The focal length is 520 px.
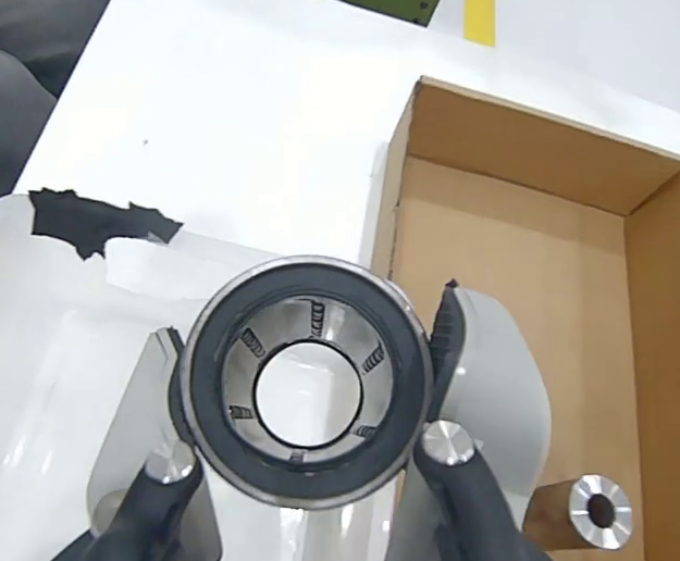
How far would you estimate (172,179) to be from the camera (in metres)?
0.37

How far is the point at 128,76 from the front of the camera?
398mm

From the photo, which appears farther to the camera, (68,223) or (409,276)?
(409,276)

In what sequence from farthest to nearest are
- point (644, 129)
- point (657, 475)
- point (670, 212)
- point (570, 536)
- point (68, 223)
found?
point (644, 129)
point (670, 212)
point (657, 475)
point (570, 536)
point (68, 223)

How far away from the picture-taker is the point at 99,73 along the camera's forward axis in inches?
15.49

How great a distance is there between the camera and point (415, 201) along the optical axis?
0.40 meters

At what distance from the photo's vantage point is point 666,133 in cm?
50.0

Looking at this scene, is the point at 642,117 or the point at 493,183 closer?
the point at 493,183

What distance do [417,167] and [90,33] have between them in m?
0.36

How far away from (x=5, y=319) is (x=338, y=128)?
26.8 centimetres

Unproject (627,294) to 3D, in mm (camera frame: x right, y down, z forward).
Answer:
(220, 10, 399)

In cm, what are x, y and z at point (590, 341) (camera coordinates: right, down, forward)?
(17.9, 4.4, 37.2)

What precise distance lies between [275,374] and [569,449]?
0.654 ft

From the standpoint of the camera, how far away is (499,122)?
1.239 ft

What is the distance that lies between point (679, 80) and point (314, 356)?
6.065 ft

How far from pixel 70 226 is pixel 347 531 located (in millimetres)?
190

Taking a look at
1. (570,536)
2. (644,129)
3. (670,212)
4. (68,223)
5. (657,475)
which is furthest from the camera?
(644,129)

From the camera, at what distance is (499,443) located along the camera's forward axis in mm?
98

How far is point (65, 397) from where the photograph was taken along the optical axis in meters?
0.28

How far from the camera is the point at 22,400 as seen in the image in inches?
10.97

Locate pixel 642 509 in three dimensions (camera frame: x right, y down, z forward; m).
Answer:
(0.197, 0.149, 0.323)

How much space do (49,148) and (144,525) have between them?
35.3 cm

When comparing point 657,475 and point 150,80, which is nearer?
point 657,475
